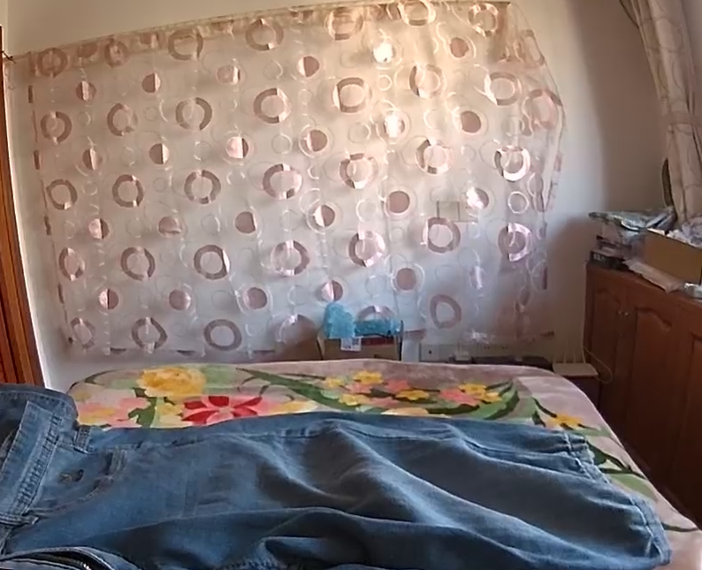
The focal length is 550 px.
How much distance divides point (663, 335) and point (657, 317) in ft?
0.22

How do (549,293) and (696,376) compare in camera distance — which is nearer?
(696,376)

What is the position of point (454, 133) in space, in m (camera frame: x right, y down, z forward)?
(0.405, -0.596, 2.050)

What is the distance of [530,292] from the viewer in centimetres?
213.4

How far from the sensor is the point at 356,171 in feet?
6.82

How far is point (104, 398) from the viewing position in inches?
50.51

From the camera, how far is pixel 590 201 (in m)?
2.10

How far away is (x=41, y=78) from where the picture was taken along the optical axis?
6.462 feet

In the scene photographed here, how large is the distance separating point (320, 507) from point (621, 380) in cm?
180.3

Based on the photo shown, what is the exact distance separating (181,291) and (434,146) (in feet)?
3.75

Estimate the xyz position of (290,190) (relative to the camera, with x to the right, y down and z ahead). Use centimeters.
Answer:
(-22.2, -36.8, 208.1)

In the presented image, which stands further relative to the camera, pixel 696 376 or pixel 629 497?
pixel 696 376

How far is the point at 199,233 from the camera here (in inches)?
82.16

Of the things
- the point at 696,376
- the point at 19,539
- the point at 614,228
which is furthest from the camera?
the point at 614,228

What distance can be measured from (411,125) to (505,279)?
2.276 ft

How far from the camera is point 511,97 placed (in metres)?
2.03

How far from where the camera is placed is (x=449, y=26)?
1.98 m

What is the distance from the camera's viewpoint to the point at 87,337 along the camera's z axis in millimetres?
2132

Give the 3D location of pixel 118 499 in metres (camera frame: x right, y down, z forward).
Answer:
(-0.176, 0.159, 0.365)

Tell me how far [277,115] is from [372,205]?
0.50m

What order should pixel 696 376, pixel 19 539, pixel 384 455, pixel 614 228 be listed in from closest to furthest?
pixel 19 539, pixel 384 455, pixel 696 376, pixel 614 228

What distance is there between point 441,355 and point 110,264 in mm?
1386

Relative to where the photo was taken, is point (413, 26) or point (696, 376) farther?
point (413, 26)
